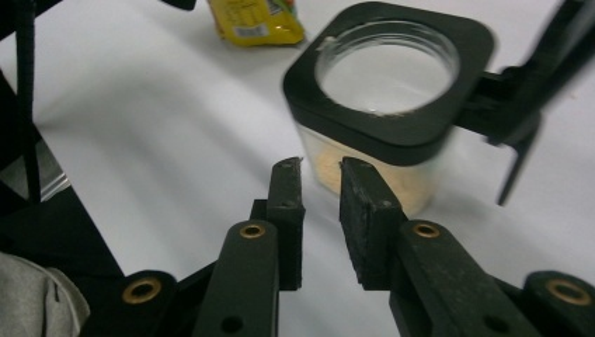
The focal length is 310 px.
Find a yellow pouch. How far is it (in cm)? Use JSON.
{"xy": [257, 23], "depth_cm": 25.0}
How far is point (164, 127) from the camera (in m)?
0.261
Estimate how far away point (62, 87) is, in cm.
32.7
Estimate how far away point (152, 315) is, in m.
0.051
